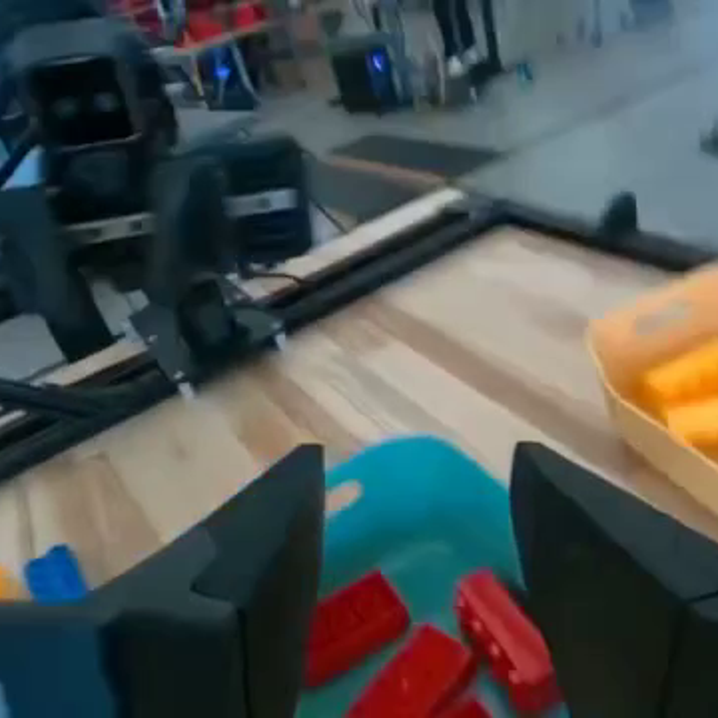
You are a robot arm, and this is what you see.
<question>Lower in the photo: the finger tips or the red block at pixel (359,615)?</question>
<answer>the red block at pixel (359,615)</answer>
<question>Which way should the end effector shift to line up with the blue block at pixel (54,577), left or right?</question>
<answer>left</answer>
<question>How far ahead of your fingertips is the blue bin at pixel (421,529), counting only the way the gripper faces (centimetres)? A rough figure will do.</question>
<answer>23 centimetres</answer>
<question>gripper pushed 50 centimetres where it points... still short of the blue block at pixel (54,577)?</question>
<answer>no</answer>
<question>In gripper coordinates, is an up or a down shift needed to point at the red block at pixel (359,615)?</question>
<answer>down</answer>
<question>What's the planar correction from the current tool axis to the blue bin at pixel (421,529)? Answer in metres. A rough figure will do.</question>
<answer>right: 0.03 metres, down: 0.18 metres</answer>
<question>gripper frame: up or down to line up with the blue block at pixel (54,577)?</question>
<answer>down</answer>
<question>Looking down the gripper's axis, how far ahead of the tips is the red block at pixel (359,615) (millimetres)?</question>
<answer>182 millimetres</answer>
